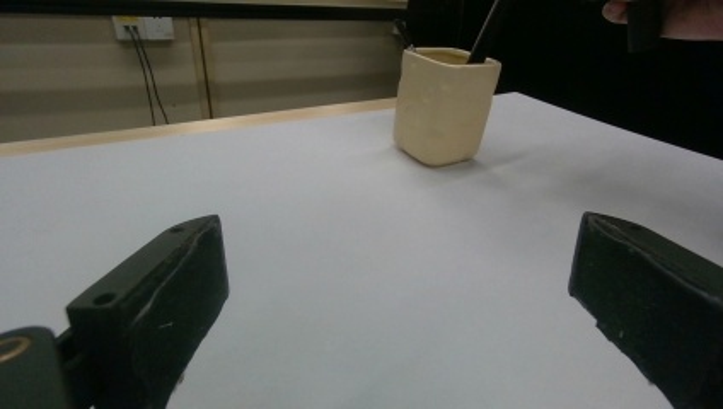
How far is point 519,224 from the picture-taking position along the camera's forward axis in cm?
32.2

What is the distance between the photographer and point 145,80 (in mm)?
1294

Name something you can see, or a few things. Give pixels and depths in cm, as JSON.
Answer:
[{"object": "cup", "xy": [445, 106], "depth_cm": 35.8}]

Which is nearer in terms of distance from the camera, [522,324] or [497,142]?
[522,324]

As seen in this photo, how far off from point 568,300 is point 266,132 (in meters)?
0.355

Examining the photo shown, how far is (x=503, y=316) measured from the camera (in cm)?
23.1

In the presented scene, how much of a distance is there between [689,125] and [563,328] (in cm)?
87.8

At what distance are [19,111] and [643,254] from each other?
5.195 feet

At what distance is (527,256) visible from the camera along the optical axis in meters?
0.284

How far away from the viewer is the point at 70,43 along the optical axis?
1135 mm

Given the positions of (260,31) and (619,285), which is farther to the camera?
(260,31)

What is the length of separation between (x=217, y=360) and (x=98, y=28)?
137.9 cm

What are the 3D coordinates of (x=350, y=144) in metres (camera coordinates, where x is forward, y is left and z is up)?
(0.436, 0.012, 0.071)

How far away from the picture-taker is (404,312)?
227mm

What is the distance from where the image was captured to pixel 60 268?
0.234 metres

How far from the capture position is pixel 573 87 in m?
1.007

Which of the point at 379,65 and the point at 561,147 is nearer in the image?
the point at 561,147

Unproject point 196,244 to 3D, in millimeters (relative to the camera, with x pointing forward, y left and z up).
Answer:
(77, 34, -8)
